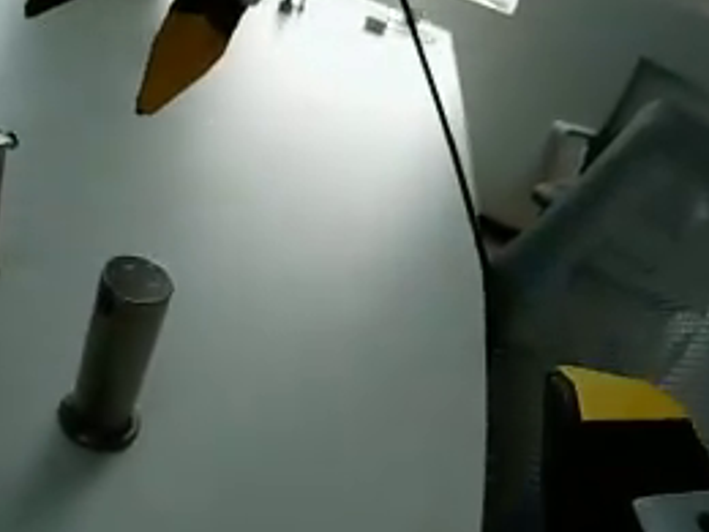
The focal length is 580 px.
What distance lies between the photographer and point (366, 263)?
33.5cm

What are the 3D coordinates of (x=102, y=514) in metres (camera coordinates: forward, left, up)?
(0.148, 0.067, -0.077)

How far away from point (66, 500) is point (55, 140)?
9.16 inches

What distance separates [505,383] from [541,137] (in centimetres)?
227.5

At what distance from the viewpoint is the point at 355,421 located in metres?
0.228

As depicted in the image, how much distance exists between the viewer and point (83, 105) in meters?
0.354

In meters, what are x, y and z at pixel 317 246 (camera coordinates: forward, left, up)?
(0.328, 0.021, 0.011)

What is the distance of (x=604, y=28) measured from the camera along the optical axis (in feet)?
7.000

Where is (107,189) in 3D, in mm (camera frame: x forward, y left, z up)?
(285, 130, 38)

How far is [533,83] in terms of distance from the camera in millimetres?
2293

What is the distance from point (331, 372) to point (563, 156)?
1911 mm

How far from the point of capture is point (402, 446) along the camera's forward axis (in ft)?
0.743

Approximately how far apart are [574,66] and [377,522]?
94.89 inches

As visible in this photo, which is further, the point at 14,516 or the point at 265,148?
the point at 265,148

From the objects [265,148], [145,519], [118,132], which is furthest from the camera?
[265,148]

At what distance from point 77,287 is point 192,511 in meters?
0.107

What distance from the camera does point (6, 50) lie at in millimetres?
374

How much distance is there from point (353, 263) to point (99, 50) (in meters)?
0.319

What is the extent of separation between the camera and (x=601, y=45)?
85.39 inches

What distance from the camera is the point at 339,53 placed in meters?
0.824

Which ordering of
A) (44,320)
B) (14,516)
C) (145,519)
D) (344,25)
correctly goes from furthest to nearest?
(344,25) → (44,320) → (145,519) → (14,516)

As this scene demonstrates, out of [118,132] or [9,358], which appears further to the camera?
[118,132]

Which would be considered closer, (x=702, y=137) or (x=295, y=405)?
(x=295, y=405)
